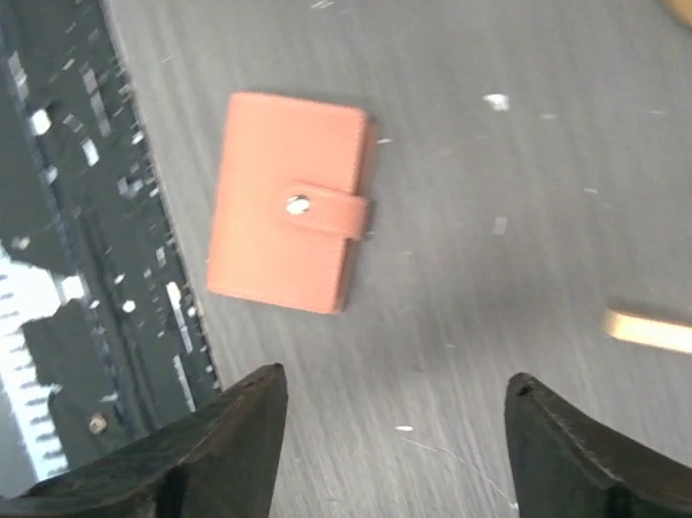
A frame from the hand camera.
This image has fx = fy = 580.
<question>Which way should I jog the tool to line it up with the card holder at [299, 144], left or right?</question>
<answer>Left.</answer>
<question>Forward distance along the gripper's axis, fingertips to the card holder at [299, 144]? Give it in m.</question>
<answer>0.171 m.</answer>
